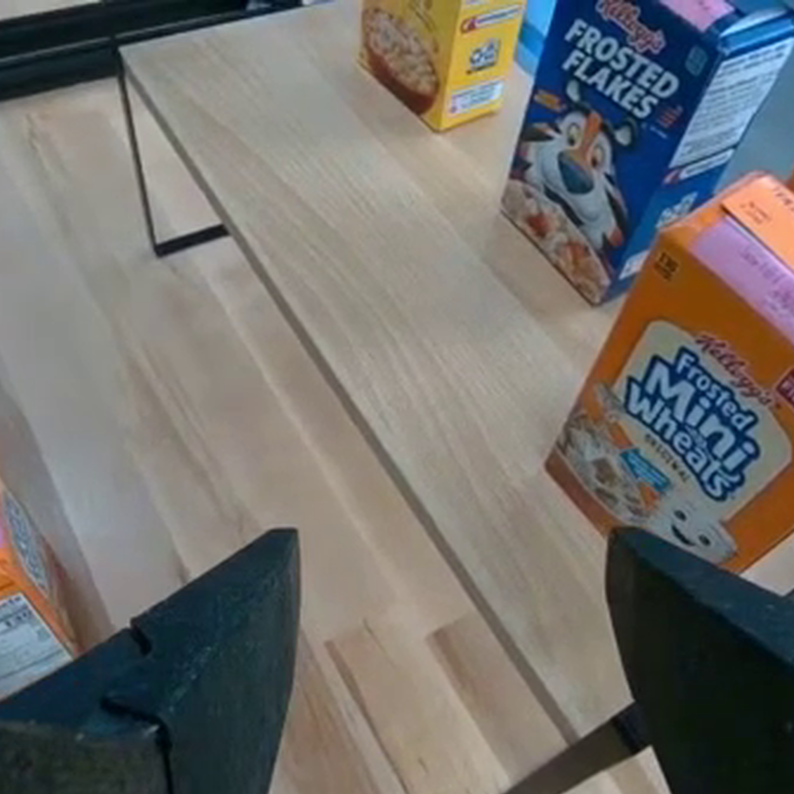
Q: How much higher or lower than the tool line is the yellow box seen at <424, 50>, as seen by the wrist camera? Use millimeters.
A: 95 millimetres up
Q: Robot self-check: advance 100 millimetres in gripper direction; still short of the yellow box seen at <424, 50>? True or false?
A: true
